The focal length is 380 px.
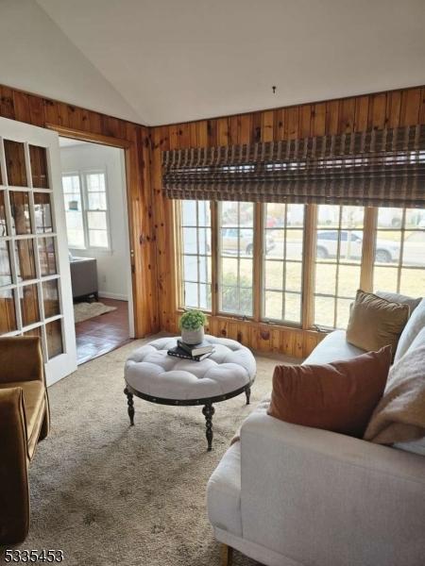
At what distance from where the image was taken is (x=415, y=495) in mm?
1090

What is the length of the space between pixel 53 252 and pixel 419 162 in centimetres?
291

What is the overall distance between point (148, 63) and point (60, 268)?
182cm

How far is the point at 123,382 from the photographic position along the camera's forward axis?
10.5ft

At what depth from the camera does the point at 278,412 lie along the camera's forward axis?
1.37 metres

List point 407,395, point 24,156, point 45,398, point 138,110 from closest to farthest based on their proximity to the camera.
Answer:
point 407,395 → point 45,398 → point 24,156 → point 138,110

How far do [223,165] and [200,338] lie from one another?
1785mm

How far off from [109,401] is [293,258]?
2.03 meters

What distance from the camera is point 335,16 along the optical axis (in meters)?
2.35

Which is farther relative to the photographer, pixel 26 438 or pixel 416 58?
pixel 416 58

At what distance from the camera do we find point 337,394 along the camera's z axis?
133cm

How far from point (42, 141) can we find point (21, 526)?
257cm

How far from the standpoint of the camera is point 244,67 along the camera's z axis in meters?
2.94

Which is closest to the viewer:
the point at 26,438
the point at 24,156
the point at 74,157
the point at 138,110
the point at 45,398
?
the point at 26,438

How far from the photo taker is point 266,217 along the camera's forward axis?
11.8ft

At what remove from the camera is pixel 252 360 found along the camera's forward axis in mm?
2484

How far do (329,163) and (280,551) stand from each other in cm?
267

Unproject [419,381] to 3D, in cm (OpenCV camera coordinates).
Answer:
(68, 32, 124)

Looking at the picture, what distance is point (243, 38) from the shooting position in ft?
8.73

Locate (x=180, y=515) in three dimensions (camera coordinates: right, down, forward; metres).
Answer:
(-0.15, 1.10, 1.80)

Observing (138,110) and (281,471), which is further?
(138,110)

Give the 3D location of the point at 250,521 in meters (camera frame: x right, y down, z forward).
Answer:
(0.14, 0.87, 1.39)

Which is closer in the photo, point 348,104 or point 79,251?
point 348,104
